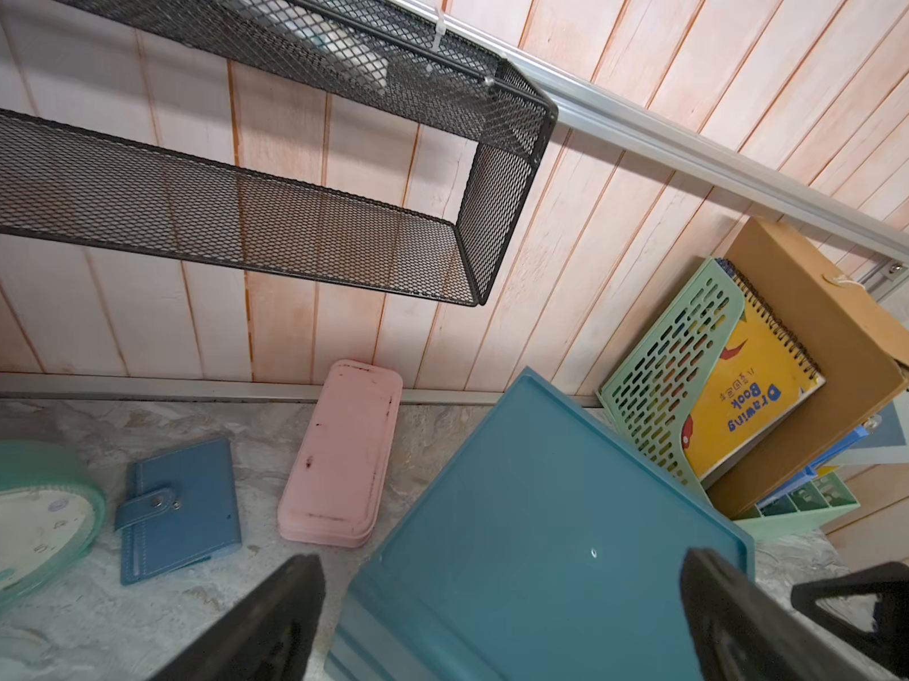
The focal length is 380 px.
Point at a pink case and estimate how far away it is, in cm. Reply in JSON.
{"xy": [327, 512], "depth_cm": 36.3}
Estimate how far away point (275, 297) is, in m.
0.413
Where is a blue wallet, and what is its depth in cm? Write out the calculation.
Location: (176, 521)
Edge pixels: (159, 455), (189, 564)
Apparent span = √((189 - 159)² + (564 - 455)²) = 113 px
Physical span ≈ 10.2 cm
Distance from the camera = focal length · physical span / apparent span = 380 · 10.2 / 113 = 34.3 cm
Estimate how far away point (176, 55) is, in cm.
27.0
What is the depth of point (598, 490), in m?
0.251
